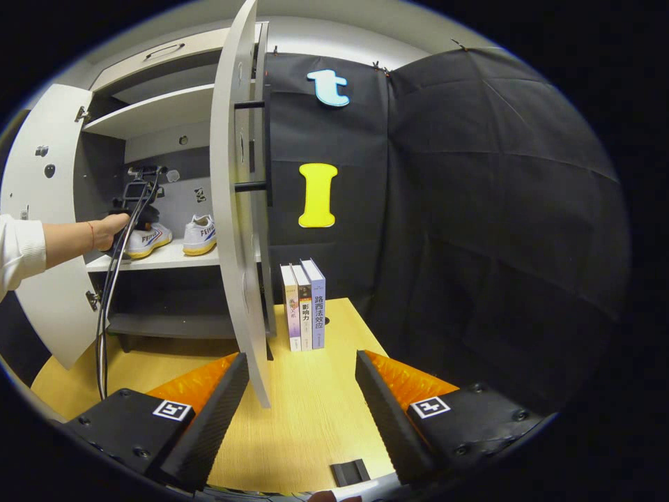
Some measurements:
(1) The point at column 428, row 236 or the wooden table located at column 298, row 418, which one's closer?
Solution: wooden table located at column 298, row 418
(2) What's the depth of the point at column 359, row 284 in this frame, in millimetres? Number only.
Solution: 1106
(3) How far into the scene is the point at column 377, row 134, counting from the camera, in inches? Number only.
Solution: 36.9
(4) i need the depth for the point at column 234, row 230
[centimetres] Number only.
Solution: 16.2
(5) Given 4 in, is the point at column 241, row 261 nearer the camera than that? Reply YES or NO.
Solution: NO
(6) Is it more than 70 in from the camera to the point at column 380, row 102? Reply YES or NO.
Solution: NO
